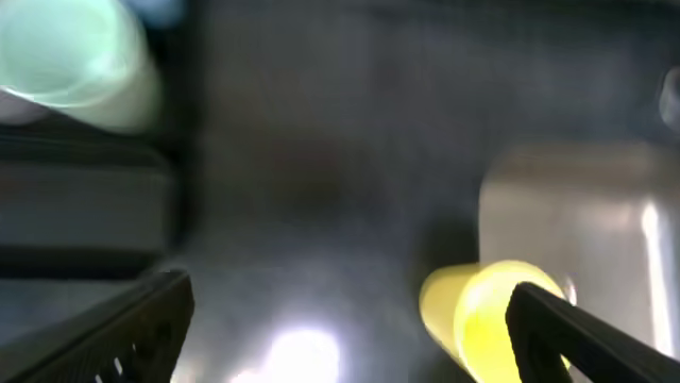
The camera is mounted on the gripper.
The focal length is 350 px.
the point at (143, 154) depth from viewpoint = 25.4 centimeters
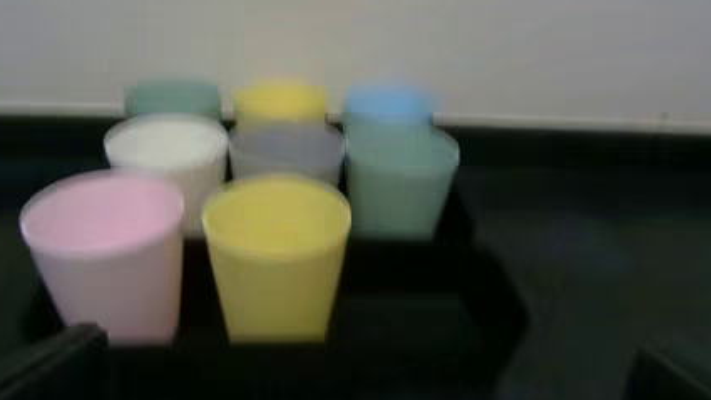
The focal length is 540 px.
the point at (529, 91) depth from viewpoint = 52.1 centimeters
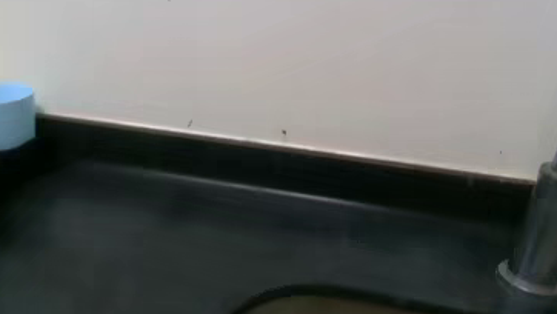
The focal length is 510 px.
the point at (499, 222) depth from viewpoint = 49.1 centimeters
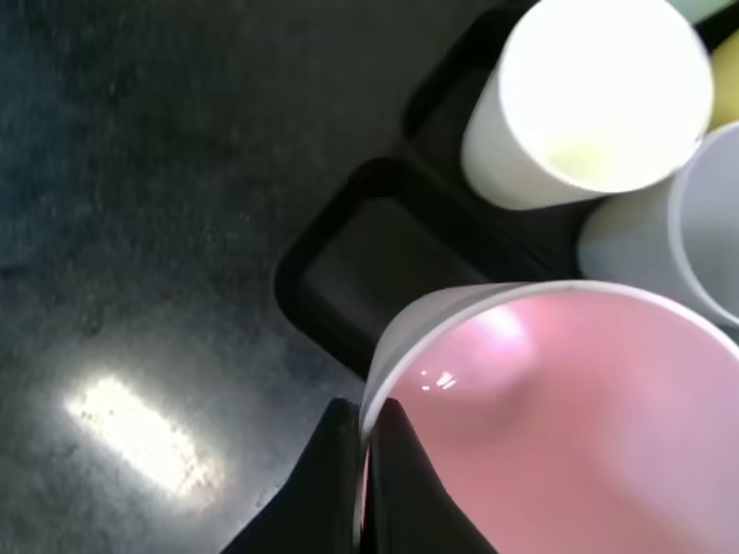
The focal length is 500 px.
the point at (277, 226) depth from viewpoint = 24.6 centimeters
